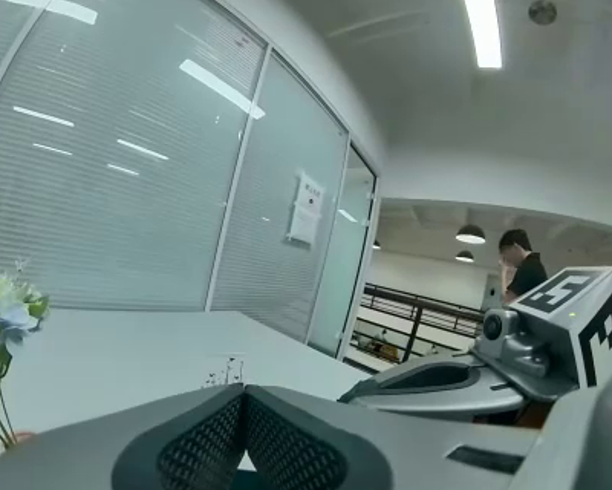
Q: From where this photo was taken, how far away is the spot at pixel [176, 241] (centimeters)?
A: Maybe 93.5 cm.
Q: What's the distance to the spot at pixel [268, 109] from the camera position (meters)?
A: 1.314 m, roughly.
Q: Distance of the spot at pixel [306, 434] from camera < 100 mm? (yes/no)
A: Yes
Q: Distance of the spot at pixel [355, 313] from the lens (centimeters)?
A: 283.6 cm or so.
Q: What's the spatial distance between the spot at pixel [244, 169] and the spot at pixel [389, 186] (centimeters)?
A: Estimated: 229.0 cm.
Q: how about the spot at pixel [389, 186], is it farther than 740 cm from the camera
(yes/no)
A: No
